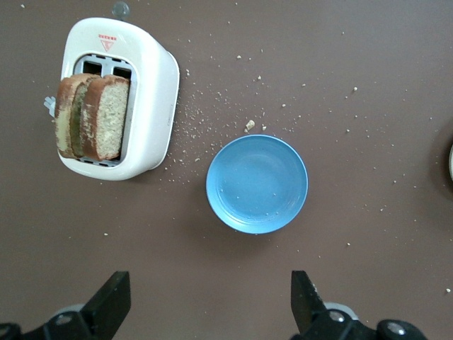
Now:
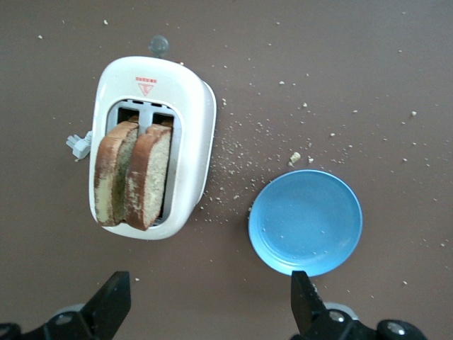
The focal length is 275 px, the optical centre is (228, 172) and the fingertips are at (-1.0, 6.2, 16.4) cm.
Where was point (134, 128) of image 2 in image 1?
[95, 77]
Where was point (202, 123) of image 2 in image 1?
[157, 79]
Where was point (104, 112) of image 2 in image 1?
[71, 64]
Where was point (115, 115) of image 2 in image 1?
[80, 67]
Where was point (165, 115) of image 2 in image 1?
[124, 69]
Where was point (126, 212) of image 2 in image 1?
[81, 140]
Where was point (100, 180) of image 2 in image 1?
[60, 111]
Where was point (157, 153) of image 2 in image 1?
[111, 95]
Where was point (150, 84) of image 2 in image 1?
[111, 41]
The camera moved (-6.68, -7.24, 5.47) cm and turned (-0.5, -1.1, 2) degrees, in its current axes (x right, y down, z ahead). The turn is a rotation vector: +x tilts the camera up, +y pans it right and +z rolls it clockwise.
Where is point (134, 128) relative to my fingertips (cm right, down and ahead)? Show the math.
Match in image 1: (95, 77)
Lens distortion: small
With the camera's turn undone = (95, 77) rotated by (0.5, 1.1, -2) degrees = (98, 80)
Shift in y = 80 - 128 = -48 px
Pixels from centre = 80 - 172 = -92 px
Depth = (focal length * move down - pixels from centre * move ahead) / shift = (275 * (-7.24) - (-92) * 5.47) / (-48) = (-1991 - (-503.24)) / (-48) = -1487.76 / (-48) = 31.0 cm
Right of the camera = (x - centre x) * depth / focal length = (134 - 228) * 31.0 / 275 = -10.6 cm
Down from the camera = (y - centre y) * depth / focal length = (128 - 172) * 31.0 / 275 = -5.0 cm
Offset = (right, down, depth) - fingertips = (-10.6, -5.0, 31.0) - (-1.0, 6.2, 16.4) = (-9.6, -11.2, 14.6) cm
Between the fingers? no
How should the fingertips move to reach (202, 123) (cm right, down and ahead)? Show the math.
Match in image 1: (157, 79)
Lens distortion: small
With the camera's turn undone = (157, 79) rotated by (0.5, 1.1, -2) degrees = (159, 79)
Shift in y = 79 - 123 = -44 px
Pixels from centre = 79 - 172 = -93 px
Depth = (focal length * move down - pixels from centre * move ahead) / shift = (275 * (-7.24) - (-93) * 5.47) / (-44) = (-1991 - (-508.71)) / (-44) = -1482.29 / (-44) = 33.7 cm
Right of the camera = (x - centre x) * depth / focal length = (202 - 228) * 33.7 / 275 = -3.2 cm
Down from the camera = (y - centre y) * depth / focal length = (123 - 172) * 33.7 / 275 = -6.0 cm
Offset = (right, down, depth) - fingertips = (-3.2, -6.0, 33.7) - (-1.0, 6.2, 16.4) = (-2.2, -12.2, 17.3) cm
Between the fingers? no
